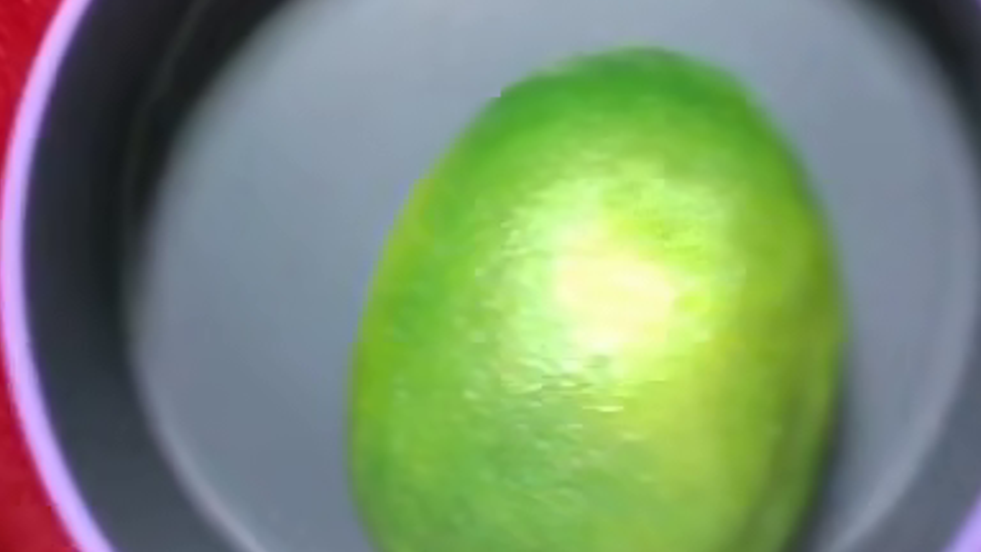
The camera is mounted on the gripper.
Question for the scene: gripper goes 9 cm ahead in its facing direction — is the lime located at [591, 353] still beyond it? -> no
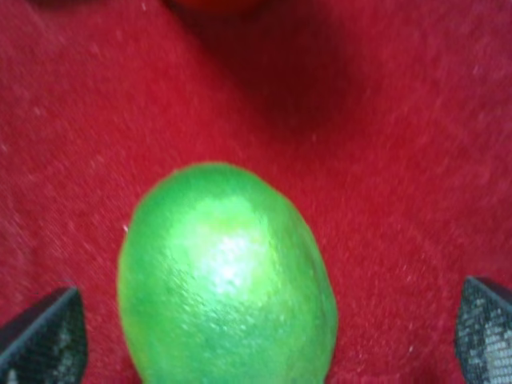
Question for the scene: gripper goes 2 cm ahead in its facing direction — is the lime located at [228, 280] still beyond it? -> no
